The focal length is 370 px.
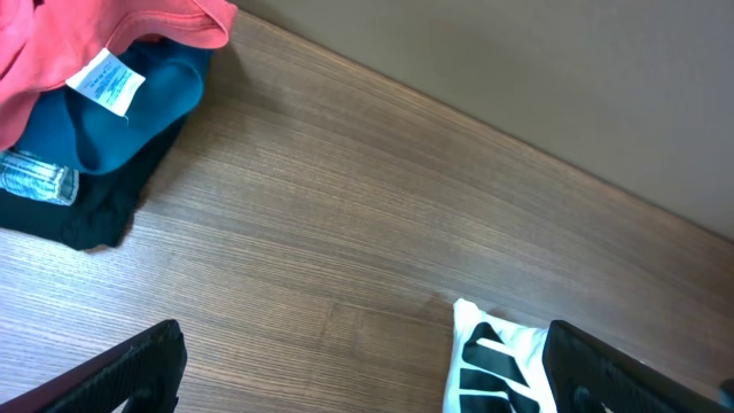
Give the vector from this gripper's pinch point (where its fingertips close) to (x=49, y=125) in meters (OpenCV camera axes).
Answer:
(-0.220, -0.090, 0.160)

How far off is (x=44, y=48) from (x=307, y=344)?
0.313m

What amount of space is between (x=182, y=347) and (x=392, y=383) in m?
0.342

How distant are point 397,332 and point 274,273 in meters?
0.148

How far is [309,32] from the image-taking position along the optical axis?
0.435 m

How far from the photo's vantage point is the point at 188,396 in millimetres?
331

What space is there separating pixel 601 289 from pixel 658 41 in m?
0.334

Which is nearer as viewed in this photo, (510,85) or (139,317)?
(139,317)

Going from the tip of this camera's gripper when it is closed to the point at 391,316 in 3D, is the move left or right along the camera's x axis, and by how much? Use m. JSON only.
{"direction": "right", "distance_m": 0.027}

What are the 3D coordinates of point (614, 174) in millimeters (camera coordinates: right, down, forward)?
(363, -48, 545)

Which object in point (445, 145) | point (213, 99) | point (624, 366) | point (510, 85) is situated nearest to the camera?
point (624, 366)

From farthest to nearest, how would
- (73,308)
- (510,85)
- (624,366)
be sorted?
(510,85) → (73,308) → (624,366)

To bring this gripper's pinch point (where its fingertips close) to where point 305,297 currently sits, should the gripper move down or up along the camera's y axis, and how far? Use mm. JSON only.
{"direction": "down", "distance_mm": 59}

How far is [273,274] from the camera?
37.8 cm

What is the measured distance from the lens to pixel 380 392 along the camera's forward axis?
0.388 metres

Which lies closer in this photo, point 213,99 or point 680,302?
point 213,99

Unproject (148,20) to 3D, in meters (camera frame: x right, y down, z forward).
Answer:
(-0.151, -0.129, 0.254)

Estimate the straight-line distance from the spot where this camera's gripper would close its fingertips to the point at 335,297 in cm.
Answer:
30.7

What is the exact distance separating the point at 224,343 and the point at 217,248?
0.297 ft

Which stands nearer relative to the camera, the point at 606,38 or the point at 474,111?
the point at 606,38

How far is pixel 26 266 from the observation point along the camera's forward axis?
313mm

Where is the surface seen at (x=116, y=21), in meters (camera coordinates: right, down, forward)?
(-0.165, -0.122, 0.241)

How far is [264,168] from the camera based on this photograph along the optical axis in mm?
398

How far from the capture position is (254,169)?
0.394m

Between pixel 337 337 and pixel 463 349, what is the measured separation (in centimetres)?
13.2

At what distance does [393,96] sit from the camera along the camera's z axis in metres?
0.471

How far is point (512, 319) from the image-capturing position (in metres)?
0.460
